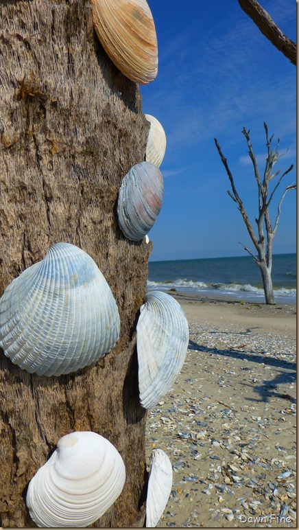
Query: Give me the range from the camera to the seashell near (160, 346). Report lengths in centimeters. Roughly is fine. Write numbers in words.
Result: thirty-two centimetres
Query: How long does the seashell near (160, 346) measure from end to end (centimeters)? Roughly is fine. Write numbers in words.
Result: eight centimetres
